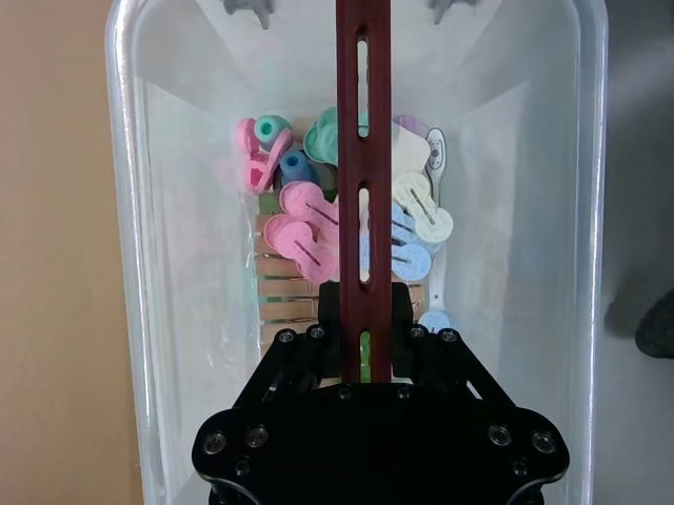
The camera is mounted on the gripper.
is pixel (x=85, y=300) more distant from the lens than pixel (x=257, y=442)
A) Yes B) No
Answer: A
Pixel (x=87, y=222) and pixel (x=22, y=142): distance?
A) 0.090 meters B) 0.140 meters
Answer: A
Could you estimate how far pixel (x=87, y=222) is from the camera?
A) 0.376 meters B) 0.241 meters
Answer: A
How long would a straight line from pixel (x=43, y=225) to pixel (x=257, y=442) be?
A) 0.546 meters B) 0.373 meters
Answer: B
